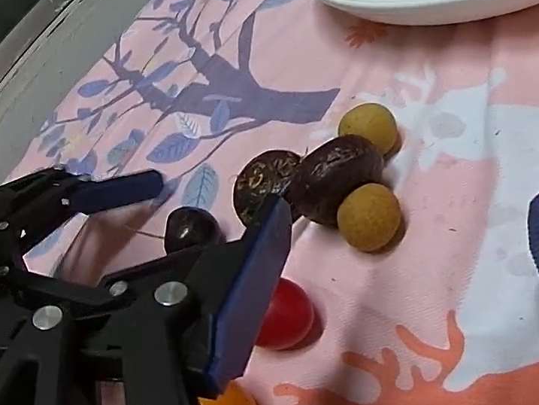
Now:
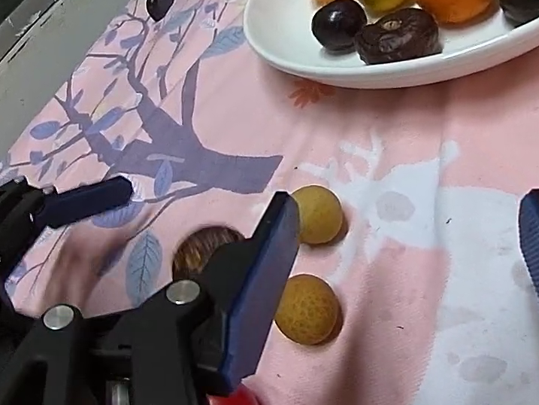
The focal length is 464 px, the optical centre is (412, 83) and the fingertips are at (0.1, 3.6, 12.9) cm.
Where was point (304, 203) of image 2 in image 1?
[362, 115]
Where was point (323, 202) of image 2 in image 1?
[380, 114]
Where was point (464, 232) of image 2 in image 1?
[512, 141]
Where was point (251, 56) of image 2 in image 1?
[306, 7]
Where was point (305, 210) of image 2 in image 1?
[363, 120]
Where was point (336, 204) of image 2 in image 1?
[392, 121]
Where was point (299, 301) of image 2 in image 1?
[362, 205]
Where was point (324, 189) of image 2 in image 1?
[382, 106]
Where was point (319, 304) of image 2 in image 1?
[381, 207]
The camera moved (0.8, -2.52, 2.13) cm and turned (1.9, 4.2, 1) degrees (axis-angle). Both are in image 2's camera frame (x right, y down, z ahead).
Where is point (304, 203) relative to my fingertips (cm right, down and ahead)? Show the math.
In image 1: (362, 115)
Lens distortion: too large to triangulate
Depth by eye ≈ 17.6 cm
Right of the camera ≈ -4.3 cm
Down from the camera ≈ 4.7 cm
Offset = (right, down, depth) − fingertips = (-4.3, 4.7, 17.6) − (0.1, 3.6, 12.9) = (-4.4, 1.1, 4.7) cm
Would the fingertips close on that exact spot? no
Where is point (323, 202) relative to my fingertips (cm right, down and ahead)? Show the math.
In image 1: (380, 114)
Lens distortion: too large to triangulate
Depth by eye ≈ 17.8 cm
Right of the camera ≈ -3.5 cm
Down from the camera ≈ 4.7 cm
Offset = (right, down, depth) − fingertips = (-3.5, 4.7, 17.8) − (0.1, 3.6, 12.9) = (-3.6, 1.1, 4.9) cm
Would the fingertips close on that exact spot? no
